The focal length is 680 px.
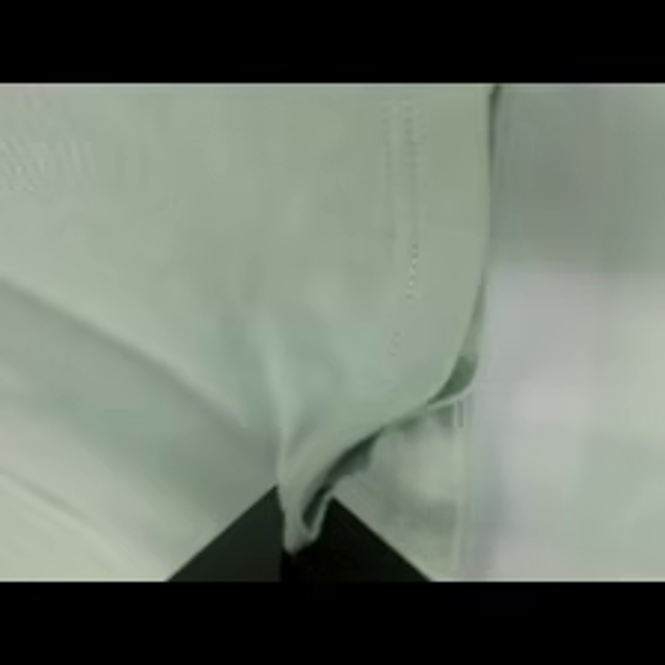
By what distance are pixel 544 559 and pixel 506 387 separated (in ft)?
0.184

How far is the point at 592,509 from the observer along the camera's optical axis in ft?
0.612

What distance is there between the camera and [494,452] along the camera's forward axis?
19.4cm

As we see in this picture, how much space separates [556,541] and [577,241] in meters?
0.088

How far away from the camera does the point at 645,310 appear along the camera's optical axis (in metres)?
0.158

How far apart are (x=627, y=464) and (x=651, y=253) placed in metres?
0.056

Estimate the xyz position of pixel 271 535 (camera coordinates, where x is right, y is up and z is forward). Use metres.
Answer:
(-0.004, -0.037, 0.152)

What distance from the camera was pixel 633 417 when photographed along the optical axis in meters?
0.170

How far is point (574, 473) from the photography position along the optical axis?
0.185 metres

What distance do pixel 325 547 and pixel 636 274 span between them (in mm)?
94

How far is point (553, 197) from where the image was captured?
158mm

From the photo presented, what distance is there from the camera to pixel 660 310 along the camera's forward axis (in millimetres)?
157

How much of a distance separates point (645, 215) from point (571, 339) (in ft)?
0.112

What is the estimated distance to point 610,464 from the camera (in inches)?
7.04

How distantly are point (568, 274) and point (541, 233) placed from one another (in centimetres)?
1.2

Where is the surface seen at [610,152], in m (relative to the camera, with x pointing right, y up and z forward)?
(0.070, 0.047, 0.148)

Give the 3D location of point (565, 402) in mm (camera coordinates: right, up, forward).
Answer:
(72, -9, 178)

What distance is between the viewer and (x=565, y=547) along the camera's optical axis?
0.196 metres
